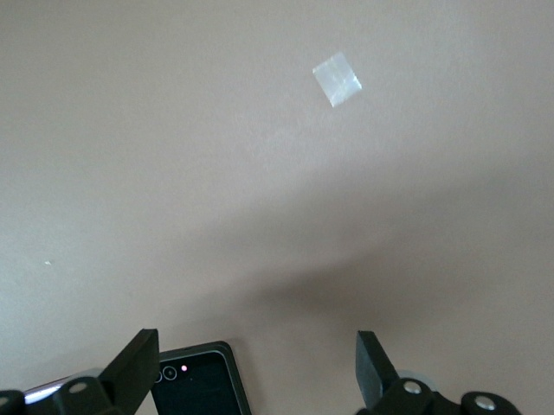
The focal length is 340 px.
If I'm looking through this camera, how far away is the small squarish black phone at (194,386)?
About 269 mm.

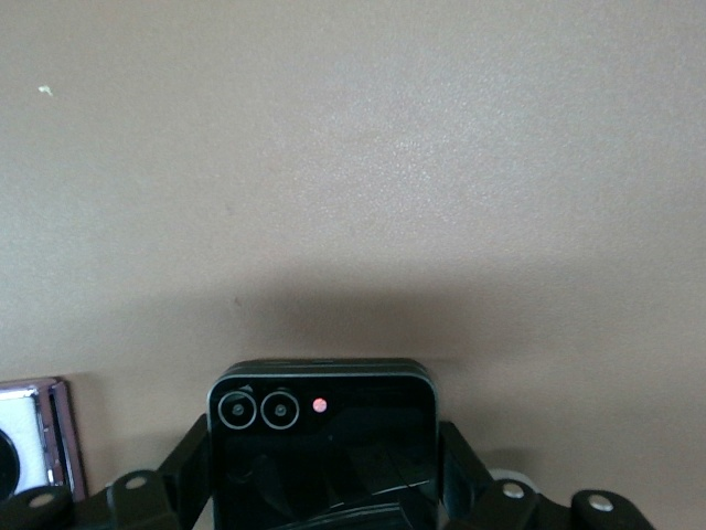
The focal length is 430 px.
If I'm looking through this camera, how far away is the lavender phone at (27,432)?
About 140 mm.

